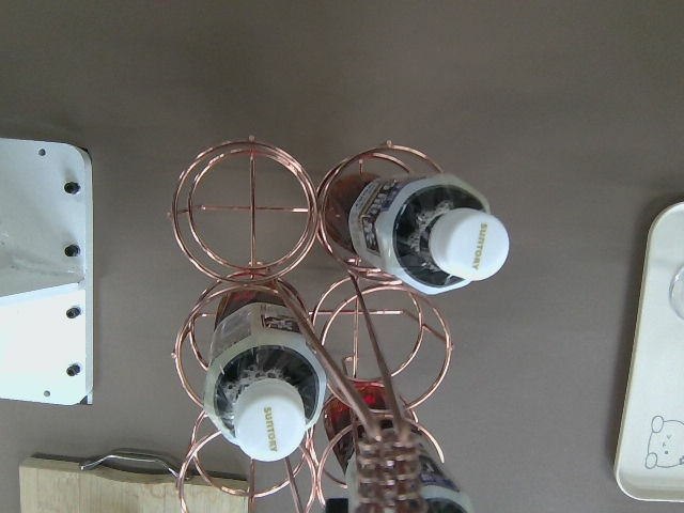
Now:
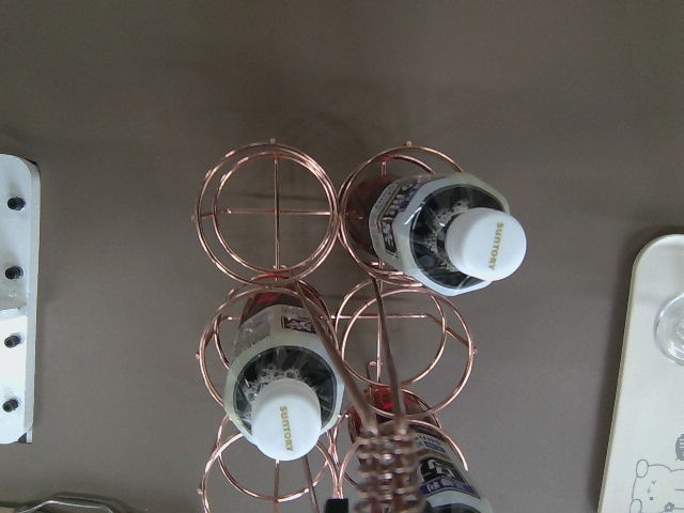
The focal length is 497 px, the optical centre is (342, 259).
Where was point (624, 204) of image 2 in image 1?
[640, 173]
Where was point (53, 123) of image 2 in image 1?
[101, 113]
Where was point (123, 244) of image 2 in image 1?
[167, 223]
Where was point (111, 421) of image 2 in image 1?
[162, 384]
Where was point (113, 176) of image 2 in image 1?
[156, 161]
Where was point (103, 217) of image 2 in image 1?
[148, 198]
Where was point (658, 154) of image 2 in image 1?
[674, 123]
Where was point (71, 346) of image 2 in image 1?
[124, 317]
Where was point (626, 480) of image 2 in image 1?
[642, 435]
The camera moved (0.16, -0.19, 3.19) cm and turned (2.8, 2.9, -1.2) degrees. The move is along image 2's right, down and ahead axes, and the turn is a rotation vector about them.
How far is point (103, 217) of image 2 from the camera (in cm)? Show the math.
In image 1: (148, 198)
Lens distortion: small
Without the rotation = (148, 198) rotated by (-2.8, -2.9, 1.2) degrees = (121, 217)
Shift in x = 121 − 103 = 18 px
Pixels from centre = 121 − 342 = -221 px
Depth = (focal length × move right − pixels from centre × move ahead) ÷ shift = (497 × 0.16 − (-221) × 3.19) ÷ 18 = (79.52 − (-704.99)) ÷ 18 = 784.51 ÷ 18 = 43.6 cm
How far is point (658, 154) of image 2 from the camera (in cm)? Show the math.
In image 1: (674, 123)
Lens distortion: small
Without the rotation = (674, 123) rotated by (-2.8, -2.9, 1.2) degrees = (638, 159)
Shift in x = 638 − 658 = -20 px
Pixels from centre = 638 − 342 = 296 px
Depth = (focal length × move right − pixels from centre × move ahead) ÷ shift = (497 × 0.16 − 296 × 3.19) ÷ (-20) = (79.52 − 944.24) ÷ (-20) = -864.72 ÷ (-20) = 43.2 cm
